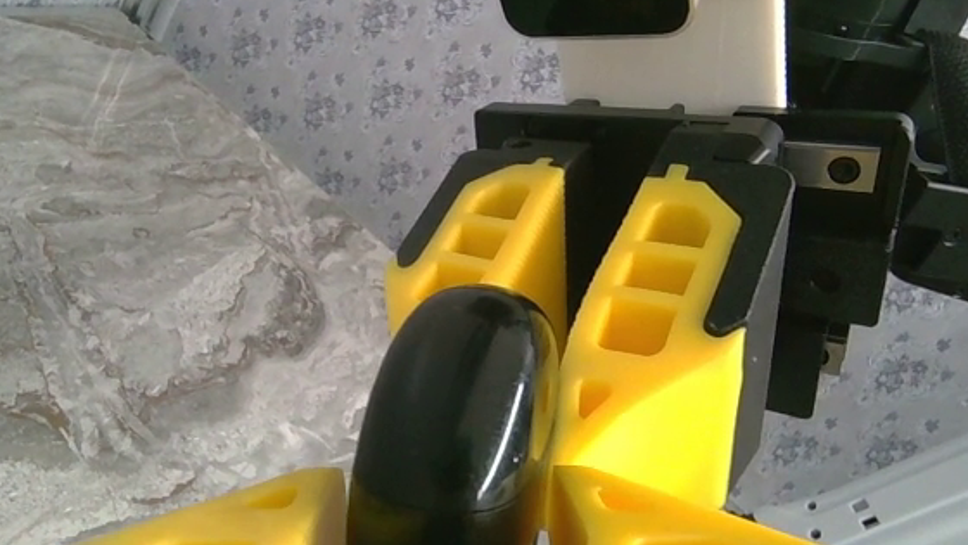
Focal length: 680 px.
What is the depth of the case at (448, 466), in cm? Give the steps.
True span ≈ 2.1 cm
Edges: (358, 448), (543, 487)
Span in pixels = sqrt((543 - 358)^2 + (487 - 448)^2) = 189 px
Distance = focal length * true span / span in pixels = 680 * 2.1 / 189 = 7.6 cm
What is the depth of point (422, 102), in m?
0.731
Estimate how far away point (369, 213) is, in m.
0.795
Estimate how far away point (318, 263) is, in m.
0.626
